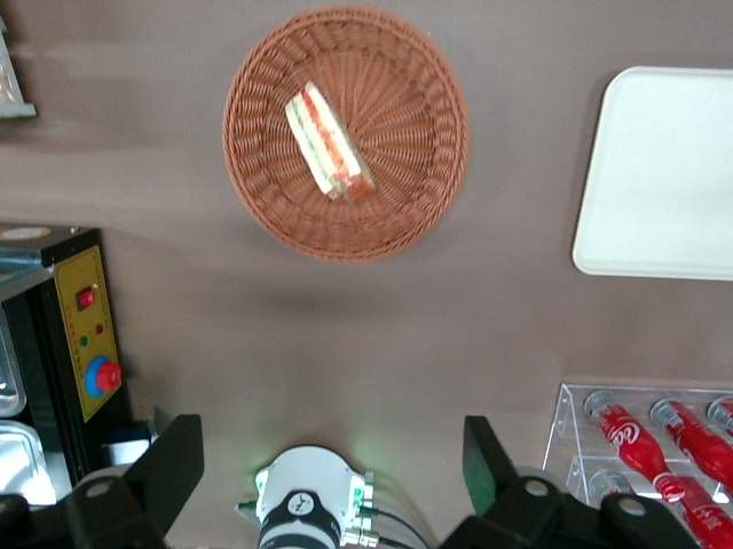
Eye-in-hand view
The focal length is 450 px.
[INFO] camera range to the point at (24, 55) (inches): 21.9
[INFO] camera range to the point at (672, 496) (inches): 22.0
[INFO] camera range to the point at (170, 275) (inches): 25.7
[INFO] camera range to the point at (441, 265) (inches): 25.0
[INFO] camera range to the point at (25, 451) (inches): 23.1
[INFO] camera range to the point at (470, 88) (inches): 21.8
